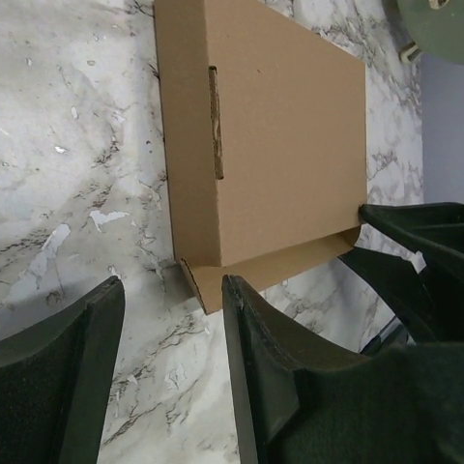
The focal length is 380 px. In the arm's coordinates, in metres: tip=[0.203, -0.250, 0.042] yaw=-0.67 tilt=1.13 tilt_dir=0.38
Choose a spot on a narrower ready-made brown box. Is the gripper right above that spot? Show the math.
Narrower ready-made brown box: pixel (263, 99)
Going straight down, the gripper lands at: (121, 279)
Gap right in the picture ≈ 0.062 m
Gap up in the picture ≈ 0.090 m
Picture right, in the arm's axes = (cos(yaw), sin(yaw)) = (cos(-0.67), sin(-0.67)) = (0.784, -0.621)
Picture up, in the arm's axes = (-sin(yaw), cos(yaw)) = (0.621, 0.784)
Move = gap right · picture right + gap up · picture up = 0.062 · (0.784, -0.621) + 0.090 · (0.621, 0.784) = (0.104, 0.032) m
New position = tip + move = (0.203, -0.250) + (0.104, 0.032) = (0.307, -0.218) m
Length of the move = √(0.104² + 0.032²) = 0.109 m
Lined up (within 0.02 m)? 0.109 ≥ 0.02, so no
